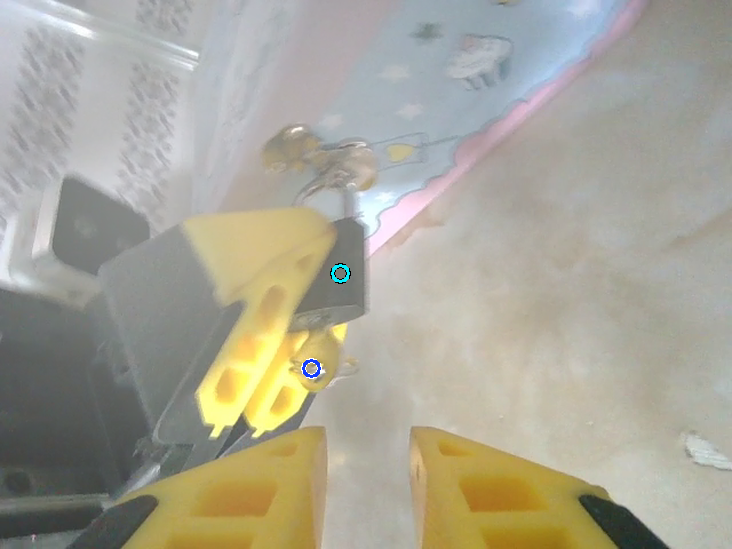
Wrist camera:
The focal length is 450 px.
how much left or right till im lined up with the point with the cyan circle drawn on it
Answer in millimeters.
left: 8
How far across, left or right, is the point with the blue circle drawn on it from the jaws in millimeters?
left: 17
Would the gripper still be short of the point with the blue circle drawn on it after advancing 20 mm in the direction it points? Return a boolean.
True
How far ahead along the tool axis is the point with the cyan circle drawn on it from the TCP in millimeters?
47
